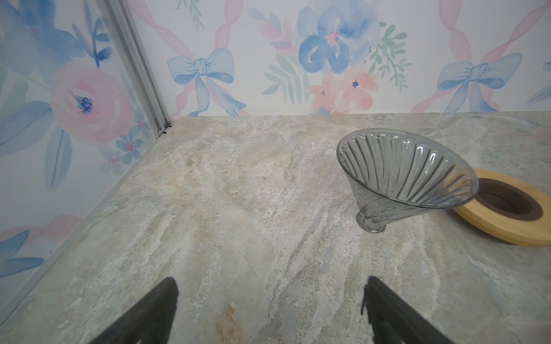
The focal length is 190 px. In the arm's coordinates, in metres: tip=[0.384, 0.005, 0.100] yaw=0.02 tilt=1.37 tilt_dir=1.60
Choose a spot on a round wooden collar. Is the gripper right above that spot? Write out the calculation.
Round wooden collar: at (500, 211)
Where the gripper would land: (275, 343)
Offset right in the picture ≈ 0.238 m
Offset up in the picture ≈ 0.091 m
Picture right, in the arm's axes = (cos(yaw), sin(yaw)) = (cos(0.02), sin(0.02)) = (1.000, 0.020)
Picture up, in the arm's axes = (-sin(yaw), cos(yaw)) = (-0.020, 1.000)
Move = offset right × picture right + offset up × picture up = 0.238 × (1.000, 0.020) + 0.091 × (-0.020, 1.000) = (0.236, 0.096) m
Goal = tip + move = (0.384, 0.005) + (0.236, 0.096) = (0.620, 0.101) m
Distance to move = √(0.236² + 0.096²) = 0.255 m
Lined up (within 0.02 m)? 0.255 ≥ 0.02, so no
